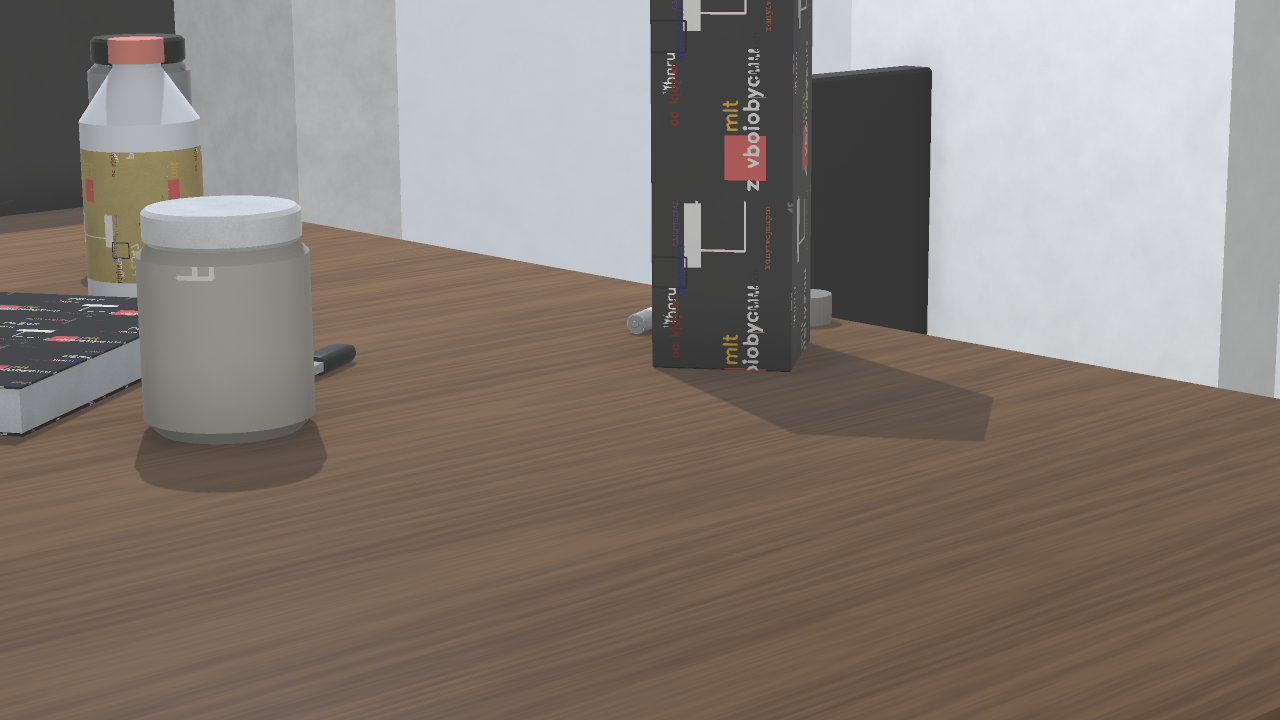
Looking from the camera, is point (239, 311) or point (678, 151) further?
point (678, 151)

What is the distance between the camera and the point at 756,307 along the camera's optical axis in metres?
1.105

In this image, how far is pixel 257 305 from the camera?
96.5cm

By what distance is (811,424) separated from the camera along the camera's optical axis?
100.5cm

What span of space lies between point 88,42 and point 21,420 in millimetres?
716

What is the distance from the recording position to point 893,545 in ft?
2.708

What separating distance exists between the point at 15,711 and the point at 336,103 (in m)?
2.805

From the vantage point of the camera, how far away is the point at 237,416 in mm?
970

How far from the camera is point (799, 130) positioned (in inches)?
43.63

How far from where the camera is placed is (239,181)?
351.0cm

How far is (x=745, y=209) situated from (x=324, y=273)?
14.83 inches

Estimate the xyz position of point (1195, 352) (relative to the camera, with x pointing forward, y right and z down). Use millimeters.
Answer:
(2489, 591, -8)

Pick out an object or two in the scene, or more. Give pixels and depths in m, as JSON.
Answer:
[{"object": "USB stick", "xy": [332, 358], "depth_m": 1.112}, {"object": "bottle", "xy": [133, 159], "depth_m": 1.258}]

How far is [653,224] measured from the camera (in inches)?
43.55

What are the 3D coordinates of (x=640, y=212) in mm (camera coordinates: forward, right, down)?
(4801, 1, -303)

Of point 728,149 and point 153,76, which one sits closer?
point 728,149

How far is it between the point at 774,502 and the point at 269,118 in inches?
104.11
